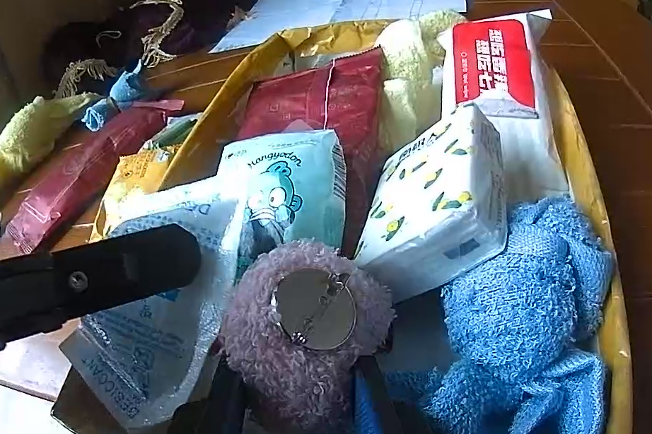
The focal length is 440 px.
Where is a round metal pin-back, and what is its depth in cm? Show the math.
Position in the image: (305, 333)
Edges: (271, 309), (358, 309)
Size in pixels = 358 − 271 = 87 px
True size ≈ 2.2 cm
Depth = focal length × true size / size in pixels = 440 × 2.2 / 87 = 11.1 cm
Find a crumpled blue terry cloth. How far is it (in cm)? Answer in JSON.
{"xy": [521, 326], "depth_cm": 11.2}
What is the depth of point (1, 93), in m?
0.45
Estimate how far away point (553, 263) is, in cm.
11.4
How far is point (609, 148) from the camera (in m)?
0.20
